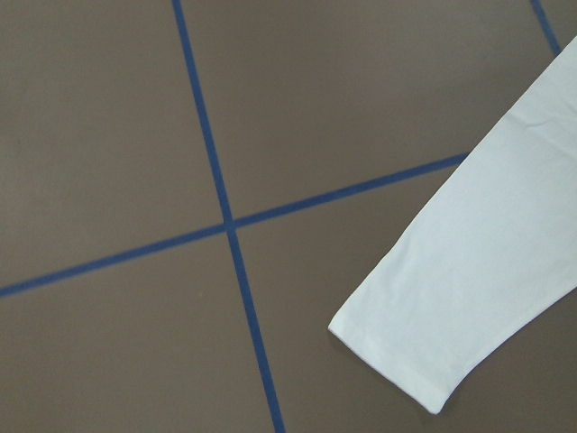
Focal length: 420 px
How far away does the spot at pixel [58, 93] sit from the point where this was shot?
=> 484 millimetres
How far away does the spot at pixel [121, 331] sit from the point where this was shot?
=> 428 millimetres
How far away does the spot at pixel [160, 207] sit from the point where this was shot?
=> 452 millimetres
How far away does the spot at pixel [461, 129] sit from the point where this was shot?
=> 455 millimetres
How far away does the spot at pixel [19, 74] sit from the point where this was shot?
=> 491 millimetres
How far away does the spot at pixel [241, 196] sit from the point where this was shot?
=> 451 millimetres
